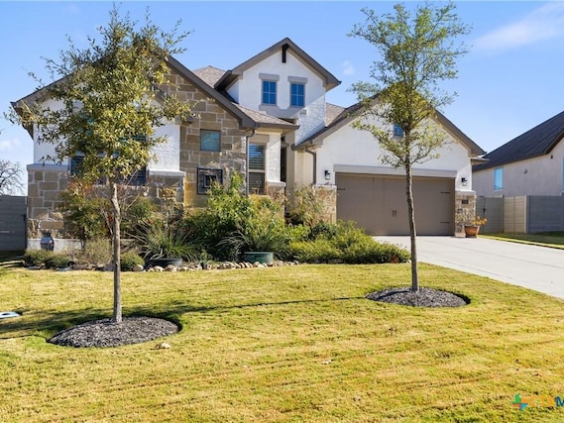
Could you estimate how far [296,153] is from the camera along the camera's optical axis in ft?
64.4

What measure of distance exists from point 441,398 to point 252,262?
7.60m

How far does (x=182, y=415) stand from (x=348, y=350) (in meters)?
2.23

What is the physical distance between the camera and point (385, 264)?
11.6 metres

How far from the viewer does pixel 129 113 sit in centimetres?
593

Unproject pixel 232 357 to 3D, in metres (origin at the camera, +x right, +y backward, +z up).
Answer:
(-0.55, -5.26, -1.62)

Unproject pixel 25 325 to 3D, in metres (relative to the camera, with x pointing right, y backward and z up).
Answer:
(-3.52, -6.46, -1.56)

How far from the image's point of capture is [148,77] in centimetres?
653

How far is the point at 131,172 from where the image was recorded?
6.44 metres

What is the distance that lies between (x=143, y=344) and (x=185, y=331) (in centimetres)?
66

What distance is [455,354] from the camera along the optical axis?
5417 millimetres

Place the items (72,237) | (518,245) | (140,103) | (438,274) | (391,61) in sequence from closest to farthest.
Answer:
(140,103), (391,61), (438,274), (72,237), (518,245)

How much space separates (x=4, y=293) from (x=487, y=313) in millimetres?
8051

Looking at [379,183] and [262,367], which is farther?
[379,183]

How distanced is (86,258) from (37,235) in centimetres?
224

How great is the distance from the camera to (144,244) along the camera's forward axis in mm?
12130

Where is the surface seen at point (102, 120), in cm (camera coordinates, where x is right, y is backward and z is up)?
(-219, -576, 111)

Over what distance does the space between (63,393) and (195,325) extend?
89.9 inches

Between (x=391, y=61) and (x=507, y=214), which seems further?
(x=507, y=214)

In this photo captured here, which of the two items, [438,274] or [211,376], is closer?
[211,376]

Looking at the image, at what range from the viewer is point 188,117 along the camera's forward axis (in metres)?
14.0

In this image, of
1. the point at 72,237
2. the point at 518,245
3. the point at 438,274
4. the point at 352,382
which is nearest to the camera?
the point at 352,382

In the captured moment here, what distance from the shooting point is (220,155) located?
14705 mm
